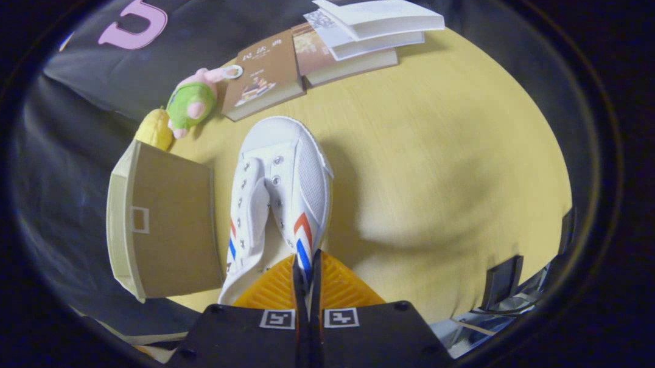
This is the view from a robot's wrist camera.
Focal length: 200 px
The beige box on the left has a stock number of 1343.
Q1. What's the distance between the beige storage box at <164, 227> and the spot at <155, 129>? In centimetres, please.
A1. 39.4 centimeters

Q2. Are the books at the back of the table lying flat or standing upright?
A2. Lying flat

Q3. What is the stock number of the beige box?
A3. The stock number of the beige box is 1343.

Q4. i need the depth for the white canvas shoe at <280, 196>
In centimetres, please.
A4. 15.0 centimeters

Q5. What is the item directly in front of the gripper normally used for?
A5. Wearing on a foot

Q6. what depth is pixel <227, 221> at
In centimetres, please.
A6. 31.4 centimeters

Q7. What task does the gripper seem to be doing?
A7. It seems to be gripping a white shoe to pick it up or move it.

